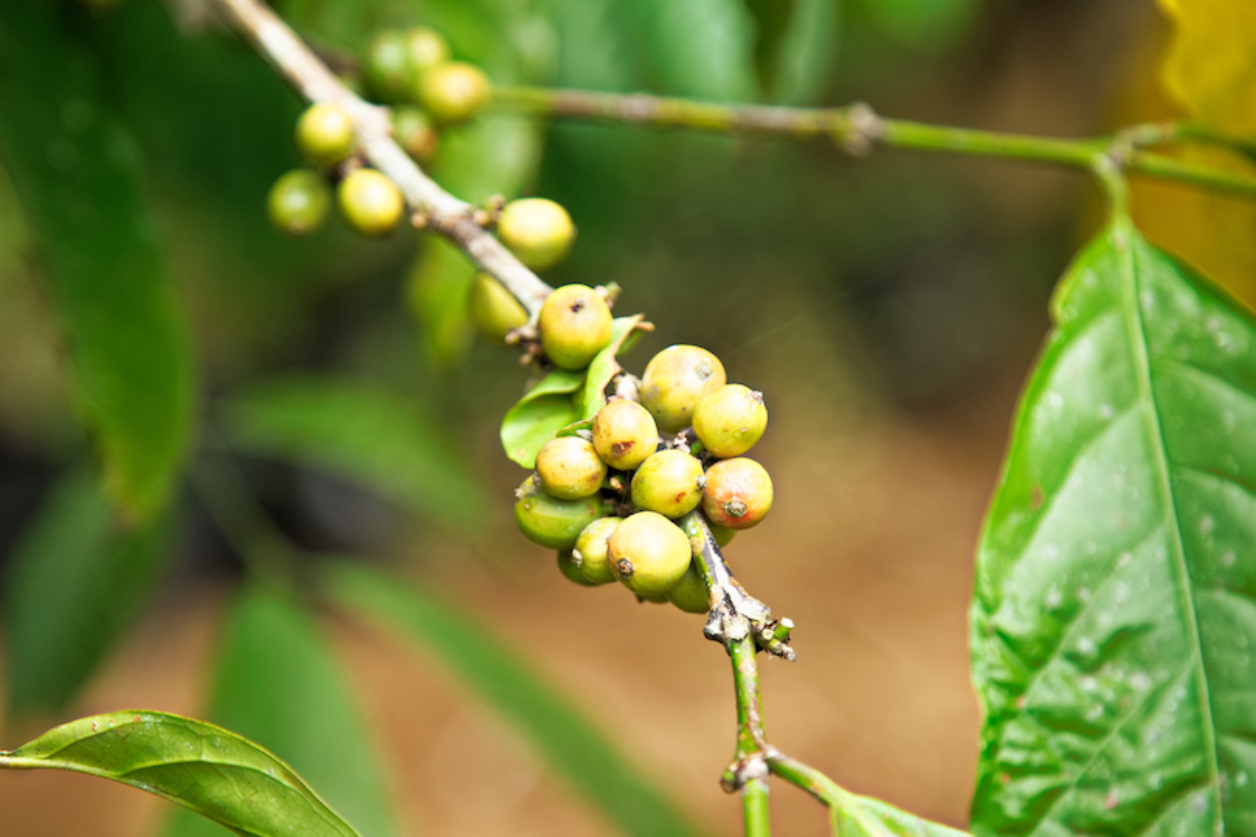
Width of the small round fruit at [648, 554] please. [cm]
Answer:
around 1.3 cm
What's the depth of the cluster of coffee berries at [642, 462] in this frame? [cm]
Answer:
around 20.2 cm
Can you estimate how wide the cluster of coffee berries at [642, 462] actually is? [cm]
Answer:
around 3.8 cm
